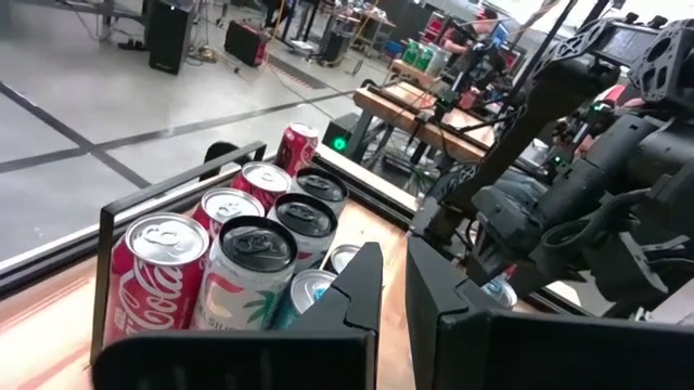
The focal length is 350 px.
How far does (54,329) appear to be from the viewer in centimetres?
32.4

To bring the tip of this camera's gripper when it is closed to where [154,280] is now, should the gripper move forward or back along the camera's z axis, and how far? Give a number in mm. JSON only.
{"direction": "forward", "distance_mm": 124}

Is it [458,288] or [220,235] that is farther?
[220,235]

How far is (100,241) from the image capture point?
24.7 centimetres

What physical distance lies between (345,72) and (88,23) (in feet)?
11.143

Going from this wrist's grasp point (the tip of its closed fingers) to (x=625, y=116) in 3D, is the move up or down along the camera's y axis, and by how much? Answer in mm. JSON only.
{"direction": "up", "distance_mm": 86}

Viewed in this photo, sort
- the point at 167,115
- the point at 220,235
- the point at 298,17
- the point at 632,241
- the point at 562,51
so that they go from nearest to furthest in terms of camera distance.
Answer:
1. the point at 220,235
2. the point at 632,241
3. the point at 562,51
4. the point at 167,115
5. the point at 298,17

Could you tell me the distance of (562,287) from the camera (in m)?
0.815

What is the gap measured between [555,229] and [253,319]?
262 millimetres

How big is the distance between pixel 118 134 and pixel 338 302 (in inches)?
100.97

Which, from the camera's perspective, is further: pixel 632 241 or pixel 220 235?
pixel 632 241

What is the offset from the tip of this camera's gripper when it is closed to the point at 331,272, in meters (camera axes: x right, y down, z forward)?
(-0.024, 0.038, 0.161)

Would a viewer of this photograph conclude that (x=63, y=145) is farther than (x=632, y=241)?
Yes

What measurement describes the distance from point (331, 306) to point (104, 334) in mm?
304

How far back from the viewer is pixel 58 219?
4.851ft

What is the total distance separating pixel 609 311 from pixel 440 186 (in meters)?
0.400

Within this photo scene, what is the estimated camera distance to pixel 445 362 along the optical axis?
0.073 metres

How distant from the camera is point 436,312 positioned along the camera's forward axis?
0.244 feet

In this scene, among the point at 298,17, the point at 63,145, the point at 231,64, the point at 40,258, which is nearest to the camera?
the point at 40,258

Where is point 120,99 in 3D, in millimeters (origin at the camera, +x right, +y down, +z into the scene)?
(-1664, -720, 2534)

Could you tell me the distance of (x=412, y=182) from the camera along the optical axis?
9.218 feet

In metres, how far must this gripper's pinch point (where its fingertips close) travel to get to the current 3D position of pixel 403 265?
0.547

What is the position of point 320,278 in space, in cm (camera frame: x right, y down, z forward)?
(-2.1, 6.0, 26.1)

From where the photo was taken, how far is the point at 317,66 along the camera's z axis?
17.805 feet

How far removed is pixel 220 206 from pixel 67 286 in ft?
0.686

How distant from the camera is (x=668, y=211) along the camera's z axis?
219mm

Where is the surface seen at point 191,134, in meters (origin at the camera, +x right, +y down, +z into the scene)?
(-1.132, -0.452, 2.509)
